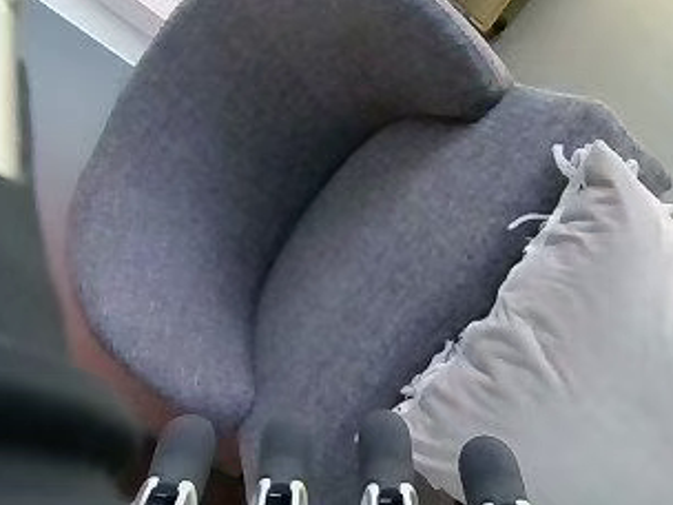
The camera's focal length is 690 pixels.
Operator: Which is farther out, the surface at (114, 346) or the surface at (187, 176)?
A) the surface at (187, 176) B) the surface at (114, 346)
Robot: A)
Operator: In terms of depth, which comes first from the camera: the surface at (384, 468) or the surface at (669, 326)?
A) the surface at (669, 326) B) the surface at (384, 468)
Robot: B)
Operator: The surface at (313, 415) or the surface at (220, 215): which one is farther away from the camera?
A) the surface at (313, 415) B) the surface at (220, 215)
Robot: B)
Operator: Quick one: depth of the surface at (581, 107)?
A) 38.7 centimeters B) 55.4 centimeters C) 79.3 centimeters
Robot: C)
Operator: How far would I have to move to get from the surface at (581, 107) to the surface at (220, 215) in a straight line?
A) 107.4 centimeters B) 163.7 centimeters C) 70.4 centimeters D) 46.2 centimeters
Robot: C)
Operator: Estimate the distance that separates the surface at (669, 326) and the surface at (384, 468).
A) 63.1 centimeters B) 121.3 centimeters C) 17.1 centimeters D) 32.8 centimeters
Robot: A)
